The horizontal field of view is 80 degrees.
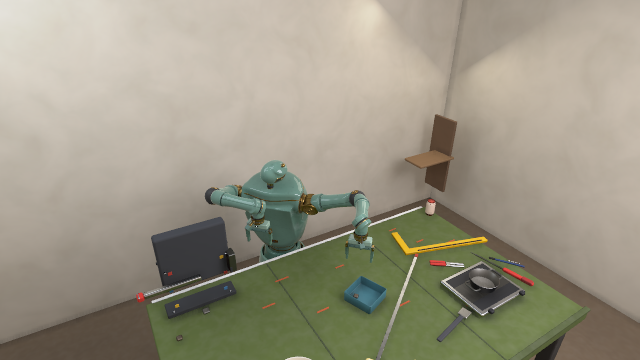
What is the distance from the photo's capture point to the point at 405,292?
2015mm

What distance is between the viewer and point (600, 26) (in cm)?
257.5

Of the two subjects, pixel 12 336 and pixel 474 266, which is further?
pixel 12 336

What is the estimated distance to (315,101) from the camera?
10.074 feet

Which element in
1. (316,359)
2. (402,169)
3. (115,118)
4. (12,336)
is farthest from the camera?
(402,169)

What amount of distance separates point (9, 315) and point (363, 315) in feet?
7.757

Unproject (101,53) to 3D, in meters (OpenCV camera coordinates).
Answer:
(-1.253, -0.726, 2.200)

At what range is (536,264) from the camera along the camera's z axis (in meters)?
3.357

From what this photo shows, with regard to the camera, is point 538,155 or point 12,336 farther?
point 538,155

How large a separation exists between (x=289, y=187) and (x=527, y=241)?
240.9cm

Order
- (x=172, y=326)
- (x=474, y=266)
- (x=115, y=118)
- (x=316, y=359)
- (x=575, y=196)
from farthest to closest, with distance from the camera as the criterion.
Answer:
(x=575, y=196)
(x=115, y=118)
(x=474, y=266)
(x=172, y=326)
(x=316, y=359)

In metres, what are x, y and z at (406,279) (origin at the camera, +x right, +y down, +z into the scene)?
(0.471, 0.541, 2.087)

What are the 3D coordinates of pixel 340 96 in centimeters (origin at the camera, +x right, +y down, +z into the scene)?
(17.0, -69.1, 317.5)

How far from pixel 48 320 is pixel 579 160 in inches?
158.16

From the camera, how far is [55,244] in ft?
8.187

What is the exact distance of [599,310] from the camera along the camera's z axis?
289.4 cm

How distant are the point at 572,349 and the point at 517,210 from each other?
48.11 inches

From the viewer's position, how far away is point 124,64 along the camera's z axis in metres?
2.281

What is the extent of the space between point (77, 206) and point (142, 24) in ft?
4.008

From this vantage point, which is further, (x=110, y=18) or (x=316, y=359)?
(x=110, y=18)

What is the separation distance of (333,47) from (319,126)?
24.86 inches

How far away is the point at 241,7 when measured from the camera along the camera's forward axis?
98.02 inches

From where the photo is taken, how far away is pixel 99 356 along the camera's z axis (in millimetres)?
2499
